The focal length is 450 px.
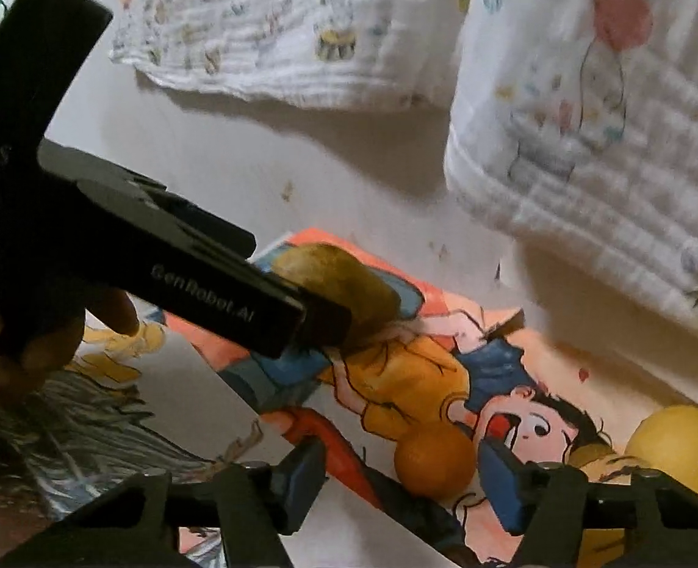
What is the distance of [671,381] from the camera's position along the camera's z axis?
18.6 cm

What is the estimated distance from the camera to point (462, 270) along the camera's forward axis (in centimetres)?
28.3

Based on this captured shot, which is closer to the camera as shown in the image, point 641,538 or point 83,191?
point 641,538

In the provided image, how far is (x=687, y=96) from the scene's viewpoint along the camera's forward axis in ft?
0.424

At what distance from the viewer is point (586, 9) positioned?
12.8 centimetres

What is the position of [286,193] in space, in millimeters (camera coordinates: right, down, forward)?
(-53, -76, 375)

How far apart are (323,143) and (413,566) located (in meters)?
0.281

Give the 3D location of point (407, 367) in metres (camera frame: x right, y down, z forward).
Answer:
(0.031, 0.044, 0.240)

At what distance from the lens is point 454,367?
0.243 metres

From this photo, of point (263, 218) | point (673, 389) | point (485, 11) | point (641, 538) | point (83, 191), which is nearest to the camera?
point (641, 538)

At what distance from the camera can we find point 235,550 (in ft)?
0.197

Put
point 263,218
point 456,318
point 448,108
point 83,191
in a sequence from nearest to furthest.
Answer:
point 83,191, point 448,108, point 456,318, point 263,218

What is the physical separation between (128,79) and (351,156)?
0.424m

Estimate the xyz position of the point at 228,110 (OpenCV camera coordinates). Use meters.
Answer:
(-0.114, -0.161, 0.394)

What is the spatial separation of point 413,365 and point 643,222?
139 millimetres

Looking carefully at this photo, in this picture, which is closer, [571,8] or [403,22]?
[571,8]

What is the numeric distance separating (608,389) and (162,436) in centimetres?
23.3

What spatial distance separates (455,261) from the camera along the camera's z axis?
0.284 meters

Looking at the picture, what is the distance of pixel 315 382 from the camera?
22.8 cm

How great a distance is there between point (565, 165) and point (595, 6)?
65 mm

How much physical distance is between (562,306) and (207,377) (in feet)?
0.598

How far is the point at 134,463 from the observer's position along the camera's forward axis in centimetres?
16.9

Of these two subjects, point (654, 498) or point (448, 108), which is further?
point (448, 108)
